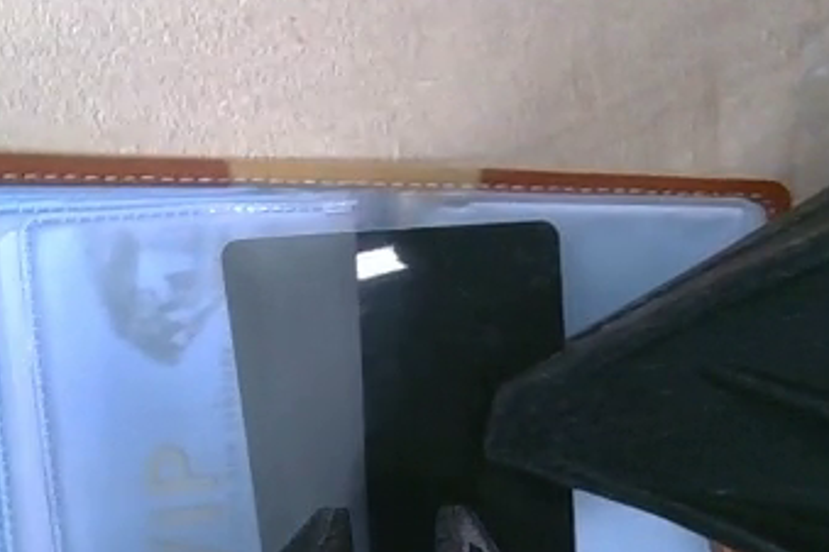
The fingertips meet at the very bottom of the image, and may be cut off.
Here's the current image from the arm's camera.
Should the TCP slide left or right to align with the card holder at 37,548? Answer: To grasp the card holder at 37,548, the jaws have to slide left.
